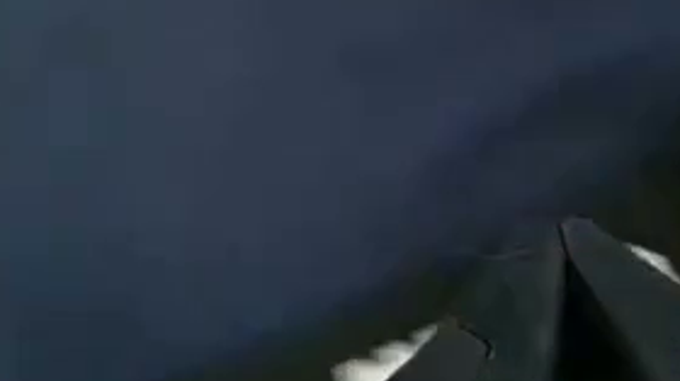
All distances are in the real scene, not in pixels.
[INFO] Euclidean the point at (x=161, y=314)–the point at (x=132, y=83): 5 cm
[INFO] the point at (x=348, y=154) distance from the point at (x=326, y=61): 2 cm
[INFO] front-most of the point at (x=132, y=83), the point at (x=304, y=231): The point at (x=304, y=231)
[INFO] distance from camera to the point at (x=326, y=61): 15 cm
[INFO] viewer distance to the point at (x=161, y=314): 19 cm
